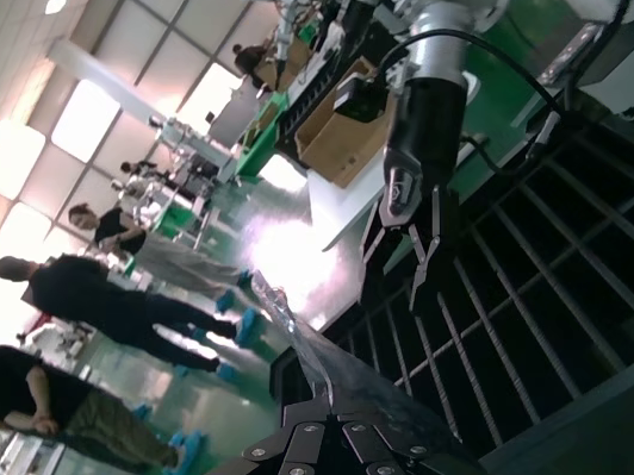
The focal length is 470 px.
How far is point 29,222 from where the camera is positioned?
7398 mm

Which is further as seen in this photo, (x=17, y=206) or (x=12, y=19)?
(x=17, y=206)

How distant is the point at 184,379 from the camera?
3791 mm

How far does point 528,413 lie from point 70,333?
19.158 feet

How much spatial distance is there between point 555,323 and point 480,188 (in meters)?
0.193

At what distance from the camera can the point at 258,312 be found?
10.735ft

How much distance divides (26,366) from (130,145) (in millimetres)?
5138

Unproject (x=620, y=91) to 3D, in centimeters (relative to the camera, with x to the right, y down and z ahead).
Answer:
(90.4, -43.9, 141.3)

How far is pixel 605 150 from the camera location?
0.488m

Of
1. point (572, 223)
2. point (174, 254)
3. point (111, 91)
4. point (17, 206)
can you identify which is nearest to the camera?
point (572, 223)

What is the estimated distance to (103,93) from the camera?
6556mm

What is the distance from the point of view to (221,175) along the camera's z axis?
652.5 centimetres

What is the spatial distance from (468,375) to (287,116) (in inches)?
59.04

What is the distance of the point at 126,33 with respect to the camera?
6.476 metres

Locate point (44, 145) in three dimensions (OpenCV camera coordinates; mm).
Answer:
(-4185, -1409, 6902)

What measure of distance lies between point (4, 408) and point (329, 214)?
2.250m

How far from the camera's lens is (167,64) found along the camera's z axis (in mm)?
6681

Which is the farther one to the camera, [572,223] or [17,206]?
[17,206]

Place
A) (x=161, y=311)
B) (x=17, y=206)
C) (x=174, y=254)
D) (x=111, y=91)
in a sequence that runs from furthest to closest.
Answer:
(x=17, y=206) > (x=111, y=91) > (x=174, y=254) > (x=161, y=311)

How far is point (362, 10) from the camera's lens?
125.0 cm

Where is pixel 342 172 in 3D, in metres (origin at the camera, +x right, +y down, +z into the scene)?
(0.070, -0.183, 1.304)

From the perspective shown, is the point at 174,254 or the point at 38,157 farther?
the point at 38,157

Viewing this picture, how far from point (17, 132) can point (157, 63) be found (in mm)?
2379
